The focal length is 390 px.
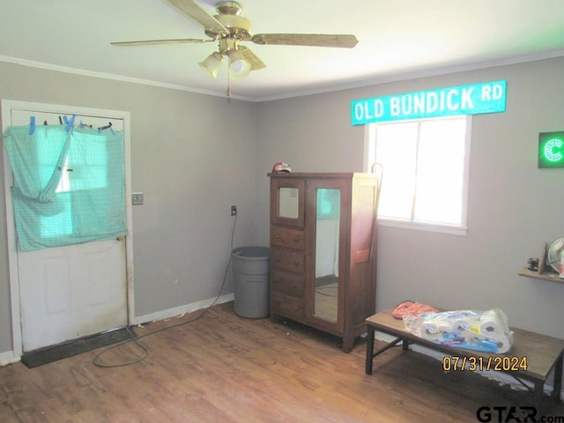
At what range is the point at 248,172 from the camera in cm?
461

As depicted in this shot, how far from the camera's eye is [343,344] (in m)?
3.32

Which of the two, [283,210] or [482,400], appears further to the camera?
[283,210]

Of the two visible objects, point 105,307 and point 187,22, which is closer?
point 187,22

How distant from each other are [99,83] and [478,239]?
336 cm

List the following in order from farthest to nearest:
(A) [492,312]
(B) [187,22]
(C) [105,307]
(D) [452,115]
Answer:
(C) [105,307], (D) [452,115], (A) [492,312], (B) [187,22]

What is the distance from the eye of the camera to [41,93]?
3086 millimetres

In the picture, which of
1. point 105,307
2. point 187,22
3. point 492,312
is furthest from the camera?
point 105,307

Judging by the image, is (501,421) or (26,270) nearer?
(501,421)

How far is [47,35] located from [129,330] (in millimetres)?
2544

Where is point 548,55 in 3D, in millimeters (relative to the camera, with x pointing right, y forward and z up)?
(1752, 2570, 1028)

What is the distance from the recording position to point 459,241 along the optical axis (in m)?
3.05

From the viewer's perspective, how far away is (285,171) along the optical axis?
147 inches

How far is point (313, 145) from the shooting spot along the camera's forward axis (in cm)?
402

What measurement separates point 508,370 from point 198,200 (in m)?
3.08

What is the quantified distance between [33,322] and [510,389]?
12.0ft

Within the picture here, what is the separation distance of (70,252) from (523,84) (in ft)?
12.3

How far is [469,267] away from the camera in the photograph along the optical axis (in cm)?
301

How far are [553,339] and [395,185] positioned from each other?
1.62m

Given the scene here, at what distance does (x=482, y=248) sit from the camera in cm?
294

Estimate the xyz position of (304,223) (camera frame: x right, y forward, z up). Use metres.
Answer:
(0.20, 3.49, -0.11)

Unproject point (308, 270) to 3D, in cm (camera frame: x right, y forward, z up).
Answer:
(24, 350, -52)

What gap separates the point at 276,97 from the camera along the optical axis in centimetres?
434
